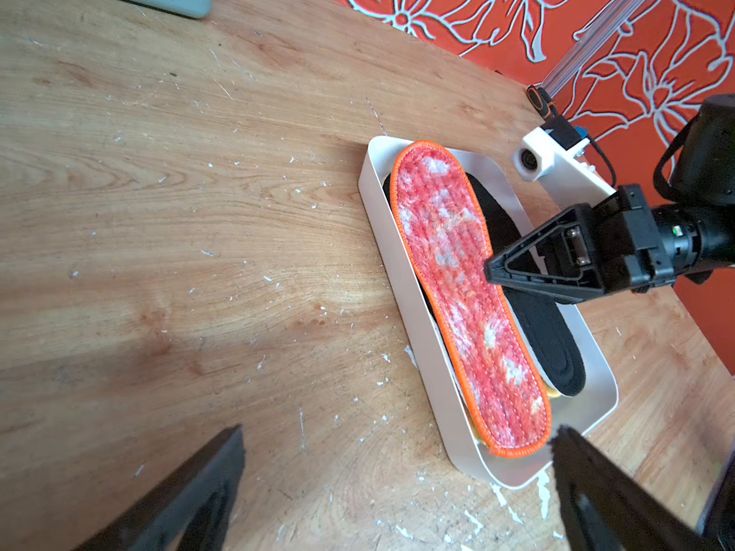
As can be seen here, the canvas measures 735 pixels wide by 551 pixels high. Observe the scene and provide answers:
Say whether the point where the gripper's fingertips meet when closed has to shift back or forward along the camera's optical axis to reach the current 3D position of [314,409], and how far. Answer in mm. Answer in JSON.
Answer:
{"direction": "forward", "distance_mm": 96}

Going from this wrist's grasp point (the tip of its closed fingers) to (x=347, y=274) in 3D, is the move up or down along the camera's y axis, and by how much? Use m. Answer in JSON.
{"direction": "up", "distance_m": 0.049}

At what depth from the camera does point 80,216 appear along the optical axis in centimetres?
18.5

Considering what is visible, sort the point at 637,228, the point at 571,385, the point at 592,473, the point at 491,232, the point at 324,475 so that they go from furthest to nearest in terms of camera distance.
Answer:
1. the point at 491,232
2. the point at 571,385
3. the point at 637,228
4. the point at 324,475
5. the point at 592,473

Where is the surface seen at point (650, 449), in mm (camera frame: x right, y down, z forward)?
(302, 174, 307)

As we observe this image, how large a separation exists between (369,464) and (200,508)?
0.126 meters

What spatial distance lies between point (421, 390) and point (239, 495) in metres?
0.124

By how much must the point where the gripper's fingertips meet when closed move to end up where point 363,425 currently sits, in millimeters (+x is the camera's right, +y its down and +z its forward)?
(-10, 41, 103)

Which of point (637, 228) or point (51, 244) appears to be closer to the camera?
point (51, 244)

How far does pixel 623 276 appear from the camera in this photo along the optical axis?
20.5 centimetres

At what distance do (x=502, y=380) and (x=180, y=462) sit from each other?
0.196 metres

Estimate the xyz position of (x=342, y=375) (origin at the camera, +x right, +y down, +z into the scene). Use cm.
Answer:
(-1.5, 6.2, 20.8)

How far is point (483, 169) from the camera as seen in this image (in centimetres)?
34.4

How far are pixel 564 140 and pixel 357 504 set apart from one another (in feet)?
0.956

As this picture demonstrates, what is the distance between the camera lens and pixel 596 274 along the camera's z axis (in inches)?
8.64

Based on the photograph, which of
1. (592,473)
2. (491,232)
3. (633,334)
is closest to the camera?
(592,473)

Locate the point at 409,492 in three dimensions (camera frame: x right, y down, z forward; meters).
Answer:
(0.027, 0.125, 0.192)

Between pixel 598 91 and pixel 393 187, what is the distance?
73.6cm

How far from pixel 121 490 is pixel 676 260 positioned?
0.358m

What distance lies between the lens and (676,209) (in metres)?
0.222

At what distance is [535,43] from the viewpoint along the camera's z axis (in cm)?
63.6

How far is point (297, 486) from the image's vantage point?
17.2cm

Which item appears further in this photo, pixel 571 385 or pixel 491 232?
pixel 491 232

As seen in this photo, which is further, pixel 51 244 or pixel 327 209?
pixel 327 209

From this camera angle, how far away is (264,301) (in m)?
0.208

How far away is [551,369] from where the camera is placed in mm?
263

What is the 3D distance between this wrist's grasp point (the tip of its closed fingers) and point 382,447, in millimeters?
115
